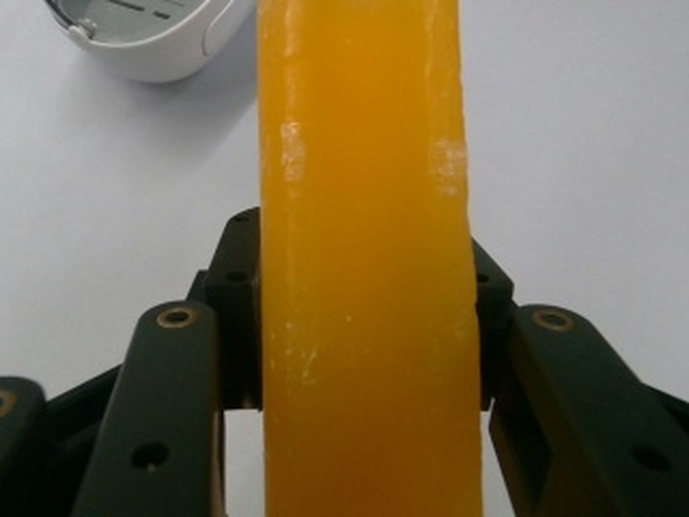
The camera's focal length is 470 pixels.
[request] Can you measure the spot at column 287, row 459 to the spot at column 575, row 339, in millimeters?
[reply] approx. 48 mm
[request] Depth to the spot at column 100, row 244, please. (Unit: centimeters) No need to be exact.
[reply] approx. 21 cm
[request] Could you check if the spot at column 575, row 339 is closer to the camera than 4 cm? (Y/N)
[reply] N
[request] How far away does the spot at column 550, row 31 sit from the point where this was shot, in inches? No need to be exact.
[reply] approx. 10 in
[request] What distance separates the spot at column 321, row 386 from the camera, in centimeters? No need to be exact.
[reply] approx. 7 cm
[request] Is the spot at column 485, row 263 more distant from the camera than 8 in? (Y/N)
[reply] N
